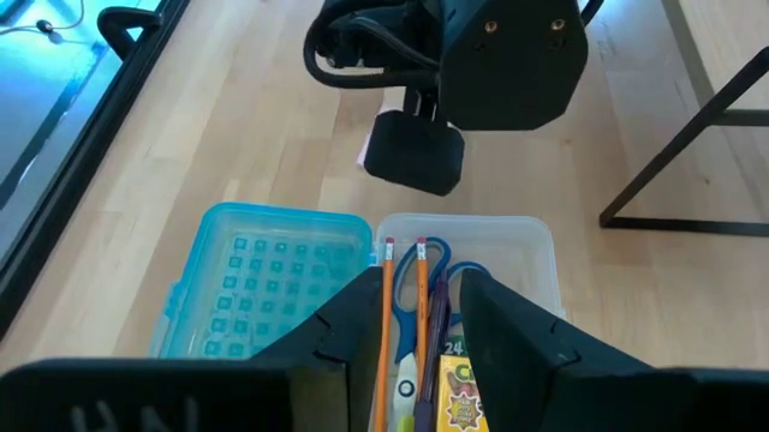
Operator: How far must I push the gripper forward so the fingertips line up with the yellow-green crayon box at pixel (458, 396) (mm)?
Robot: 94
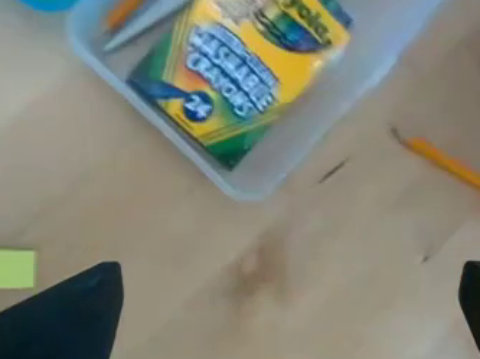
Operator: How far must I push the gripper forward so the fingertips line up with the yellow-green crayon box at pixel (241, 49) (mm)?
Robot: 154
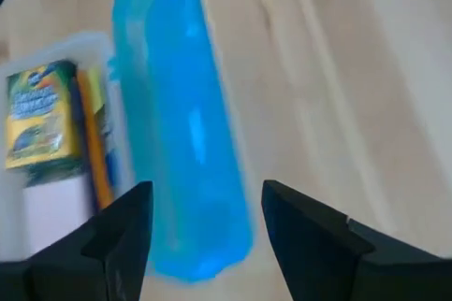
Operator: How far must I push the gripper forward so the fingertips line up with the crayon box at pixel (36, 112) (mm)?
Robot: 180
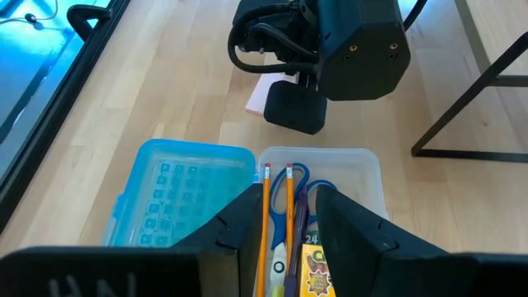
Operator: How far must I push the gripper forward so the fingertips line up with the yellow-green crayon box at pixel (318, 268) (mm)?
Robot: 96
